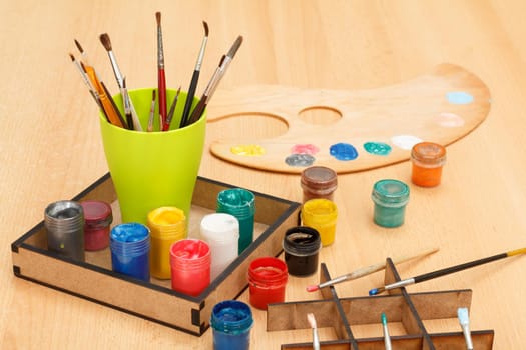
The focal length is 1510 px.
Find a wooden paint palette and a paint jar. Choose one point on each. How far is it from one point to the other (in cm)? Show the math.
Wooden paint palette: at (351, 122), depth ≈ 152.4 cm
Paint jar: at (164, 238), depth ≈ 125.3 cm
Difference across the image ≈ 20.0 cm
Depth difference = 152.4 − 125.3 = 27.1 cm
Total distance = √(difference across the image² + depth difference²) = √(20.0² + 27.1²) = 33.7 cm
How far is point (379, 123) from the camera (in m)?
1.523
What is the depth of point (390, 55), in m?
1.698
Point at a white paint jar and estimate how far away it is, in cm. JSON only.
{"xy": [220, 239], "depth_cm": 124.9}
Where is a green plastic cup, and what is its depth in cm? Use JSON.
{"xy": [153, 159], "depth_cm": 126.2}
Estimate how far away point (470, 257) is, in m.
1.311
